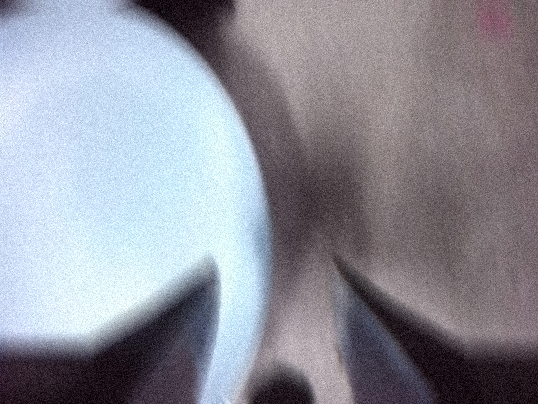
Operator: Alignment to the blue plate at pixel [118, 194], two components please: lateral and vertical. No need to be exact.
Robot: Left by 8 centimetres, up by 1 centimetre.
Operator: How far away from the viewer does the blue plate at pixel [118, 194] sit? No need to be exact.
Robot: 18 centimetres.
